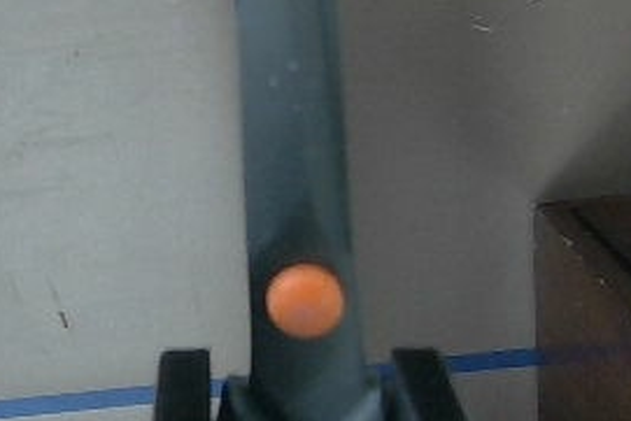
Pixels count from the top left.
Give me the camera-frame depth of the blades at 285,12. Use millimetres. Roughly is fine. 131 mm
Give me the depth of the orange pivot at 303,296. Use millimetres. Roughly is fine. 141 mm
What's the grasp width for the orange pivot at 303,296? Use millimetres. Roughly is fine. 11 mm
